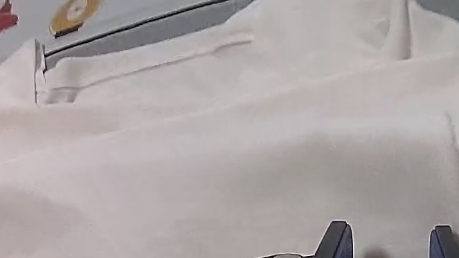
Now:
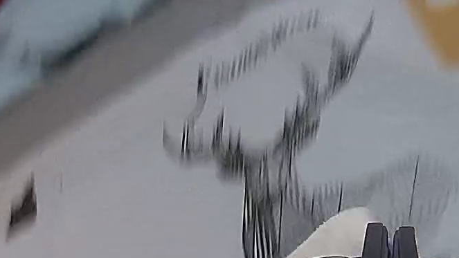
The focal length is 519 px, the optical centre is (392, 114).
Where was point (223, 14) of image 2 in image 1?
out of view
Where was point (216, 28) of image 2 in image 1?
out of view
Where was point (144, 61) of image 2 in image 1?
out of view
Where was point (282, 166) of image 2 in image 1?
out of view
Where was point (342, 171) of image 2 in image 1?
out of view
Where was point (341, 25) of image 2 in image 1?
out of view
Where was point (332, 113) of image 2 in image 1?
out of view
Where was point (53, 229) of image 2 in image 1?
out of view
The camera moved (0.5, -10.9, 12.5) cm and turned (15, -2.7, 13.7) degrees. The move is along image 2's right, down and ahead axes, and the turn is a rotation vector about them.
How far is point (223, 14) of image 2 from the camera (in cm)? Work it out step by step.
Match in image 1: out of view, so can't triangulate
Depth by eye ≈ 48.9 cm
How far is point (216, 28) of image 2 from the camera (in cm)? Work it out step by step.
Match in image 1: out of view, so can't triangulate
Depth by eye ≈ 47.8 cm
